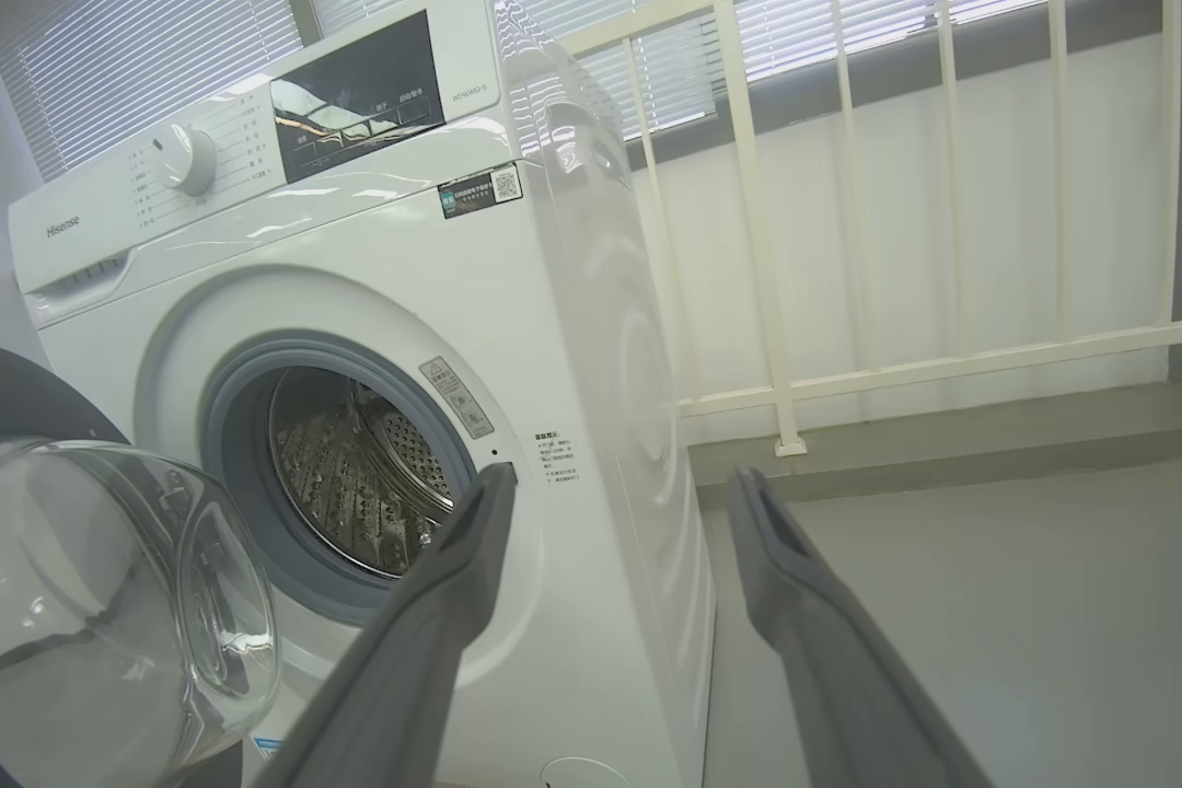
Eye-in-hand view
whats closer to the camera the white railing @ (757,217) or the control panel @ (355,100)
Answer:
the control panel
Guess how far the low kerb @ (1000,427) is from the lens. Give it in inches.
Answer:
around 46.4 in
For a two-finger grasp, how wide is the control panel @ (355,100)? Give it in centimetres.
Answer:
around 7.9 cm
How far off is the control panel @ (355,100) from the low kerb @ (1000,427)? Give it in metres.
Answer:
around 1.349 m
